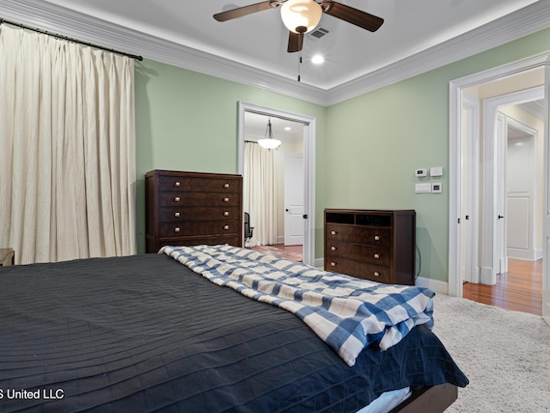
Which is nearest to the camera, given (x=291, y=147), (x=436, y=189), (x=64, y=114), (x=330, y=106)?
(x=64, y=114)

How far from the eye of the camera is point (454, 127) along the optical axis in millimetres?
3416

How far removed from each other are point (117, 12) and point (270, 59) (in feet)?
5.81

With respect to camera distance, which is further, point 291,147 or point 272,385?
point 291,147

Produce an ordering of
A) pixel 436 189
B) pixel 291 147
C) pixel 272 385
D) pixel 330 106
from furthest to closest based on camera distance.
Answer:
pixel 291 147
pixel 330 106
pixel 436 189
pixel 272 385

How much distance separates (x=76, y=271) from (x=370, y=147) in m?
3.87

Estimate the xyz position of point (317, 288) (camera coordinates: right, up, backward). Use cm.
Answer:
(16, -31, -115)

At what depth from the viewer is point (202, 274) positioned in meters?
1.47

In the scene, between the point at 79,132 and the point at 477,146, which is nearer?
the point at 79,132

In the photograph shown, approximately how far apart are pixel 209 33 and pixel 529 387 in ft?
13.4

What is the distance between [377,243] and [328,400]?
3.08m

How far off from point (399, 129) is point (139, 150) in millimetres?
3230

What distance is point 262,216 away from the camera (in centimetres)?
778

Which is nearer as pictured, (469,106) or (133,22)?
(133,22)

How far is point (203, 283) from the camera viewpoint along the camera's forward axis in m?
1.34

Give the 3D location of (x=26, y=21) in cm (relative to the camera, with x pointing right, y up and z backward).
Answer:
(-227, 169, -292)

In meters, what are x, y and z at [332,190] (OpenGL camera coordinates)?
(0.97, 0.27, -5.07)

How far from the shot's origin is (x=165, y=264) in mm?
1795

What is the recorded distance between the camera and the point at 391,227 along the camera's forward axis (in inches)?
137

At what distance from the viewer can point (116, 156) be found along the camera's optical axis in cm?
329

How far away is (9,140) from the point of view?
9.19 feet

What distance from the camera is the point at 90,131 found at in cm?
313

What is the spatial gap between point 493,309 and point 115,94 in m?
4.38
